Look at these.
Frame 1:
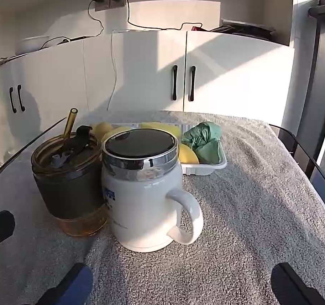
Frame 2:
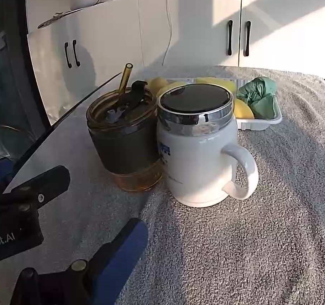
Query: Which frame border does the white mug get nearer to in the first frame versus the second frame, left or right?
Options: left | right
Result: left
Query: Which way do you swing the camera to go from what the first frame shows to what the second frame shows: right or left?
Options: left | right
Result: left
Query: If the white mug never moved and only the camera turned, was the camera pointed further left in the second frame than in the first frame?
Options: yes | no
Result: yes
